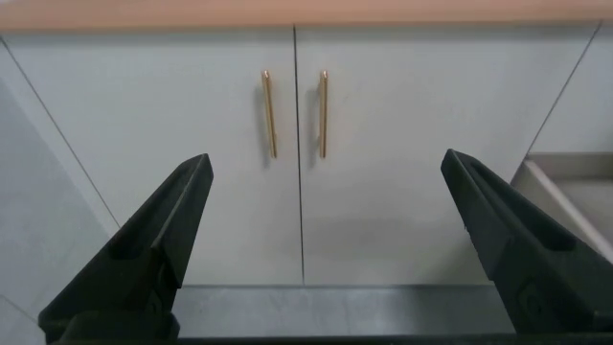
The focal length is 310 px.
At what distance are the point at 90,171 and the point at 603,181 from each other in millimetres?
990

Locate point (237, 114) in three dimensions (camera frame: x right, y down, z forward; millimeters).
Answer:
(-105, -95, 495)

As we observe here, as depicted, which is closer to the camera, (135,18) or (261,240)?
(135,18)

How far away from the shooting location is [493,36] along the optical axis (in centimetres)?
41.3

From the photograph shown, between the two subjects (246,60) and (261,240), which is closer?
(246,60)

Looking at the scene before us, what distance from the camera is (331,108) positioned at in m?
0.488

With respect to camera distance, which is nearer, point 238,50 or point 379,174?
point 238,50

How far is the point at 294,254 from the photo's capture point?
76.6 cm

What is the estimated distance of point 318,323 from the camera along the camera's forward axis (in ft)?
3.002

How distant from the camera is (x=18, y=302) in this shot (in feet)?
1.642

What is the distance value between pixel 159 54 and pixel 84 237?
442 millimetres

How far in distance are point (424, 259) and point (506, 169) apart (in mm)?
311

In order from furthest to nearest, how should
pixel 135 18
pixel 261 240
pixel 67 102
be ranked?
pixel 261 240, pixel 67 102, pixel 135 18

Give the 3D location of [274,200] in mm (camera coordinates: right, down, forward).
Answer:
(-59, 52, 633)

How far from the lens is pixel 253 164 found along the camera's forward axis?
0.566 metres

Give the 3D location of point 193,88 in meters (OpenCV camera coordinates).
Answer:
(-0.163, -0.128, 0.465)

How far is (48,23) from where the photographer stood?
40.2cm

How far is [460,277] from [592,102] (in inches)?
21.02

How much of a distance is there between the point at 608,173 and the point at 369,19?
22.61 inches

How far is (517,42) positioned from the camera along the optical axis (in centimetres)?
41.9

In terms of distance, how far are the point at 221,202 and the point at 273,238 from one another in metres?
0.155

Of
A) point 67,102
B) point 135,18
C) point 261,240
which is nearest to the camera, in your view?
point 135,18

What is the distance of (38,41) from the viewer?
42.2 cm
